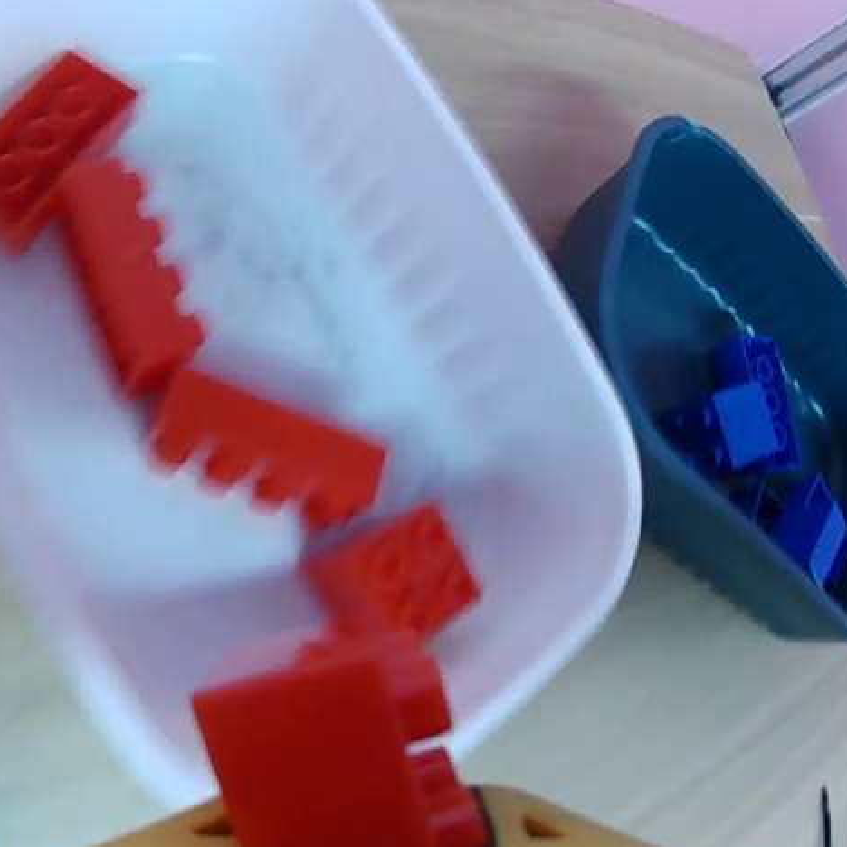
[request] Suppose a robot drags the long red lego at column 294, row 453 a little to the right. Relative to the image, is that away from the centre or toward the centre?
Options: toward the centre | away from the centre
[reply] toward the centre
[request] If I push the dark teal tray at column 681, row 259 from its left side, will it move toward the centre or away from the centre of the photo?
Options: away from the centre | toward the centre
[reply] away from the centre
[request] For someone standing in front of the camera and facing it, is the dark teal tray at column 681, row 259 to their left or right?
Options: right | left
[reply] left
